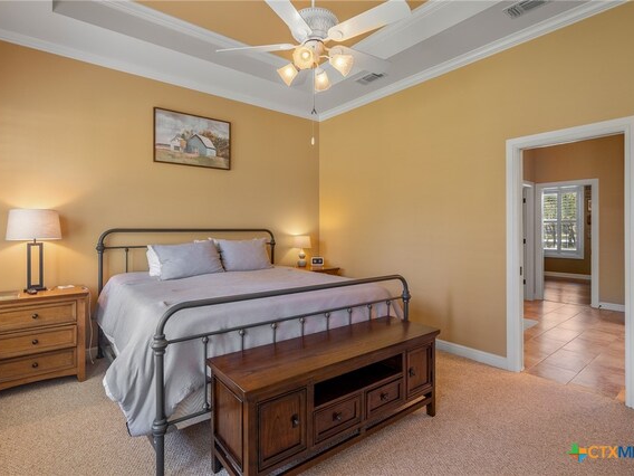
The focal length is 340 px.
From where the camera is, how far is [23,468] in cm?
187

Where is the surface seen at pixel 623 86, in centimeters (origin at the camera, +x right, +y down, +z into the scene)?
(240, -119, 272)

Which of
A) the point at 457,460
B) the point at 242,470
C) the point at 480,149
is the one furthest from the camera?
the point at 480,149

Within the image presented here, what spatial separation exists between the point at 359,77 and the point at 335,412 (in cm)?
371

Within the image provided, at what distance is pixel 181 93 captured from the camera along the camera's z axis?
410 centimetres

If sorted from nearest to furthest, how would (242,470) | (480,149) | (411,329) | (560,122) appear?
(242,470)
(411,329)
(560,122)
(480,149)

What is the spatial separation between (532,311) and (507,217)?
10.9 feet

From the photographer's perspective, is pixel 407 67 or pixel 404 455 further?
pixel 407 67

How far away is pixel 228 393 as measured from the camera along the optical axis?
1729 mm

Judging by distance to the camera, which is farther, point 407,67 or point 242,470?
point 407,67

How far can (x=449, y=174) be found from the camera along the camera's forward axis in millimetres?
3835

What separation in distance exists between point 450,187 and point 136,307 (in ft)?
10.9

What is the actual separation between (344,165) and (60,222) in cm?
366

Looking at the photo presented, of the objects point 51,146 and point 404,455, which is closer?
point 404,455

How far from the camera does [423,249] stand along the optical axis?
4.09 m

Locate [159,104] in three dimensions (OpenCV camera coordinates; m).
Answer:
(-1.89, -1.59, 3.93)

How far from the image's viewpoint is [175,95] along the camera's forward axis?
4.05 m

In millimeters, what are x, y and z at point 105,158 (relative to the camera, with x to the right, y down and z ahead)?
(-2325, -877, 3603)

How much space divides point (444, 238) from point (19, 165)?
4.43m

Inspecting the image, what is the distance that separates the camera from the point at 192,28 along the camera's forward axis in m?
3.21

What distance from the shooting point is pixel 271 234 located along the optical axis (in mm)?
4940

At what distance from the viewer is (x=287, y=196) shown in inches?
204

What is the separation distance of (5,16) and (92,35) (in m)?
0.63
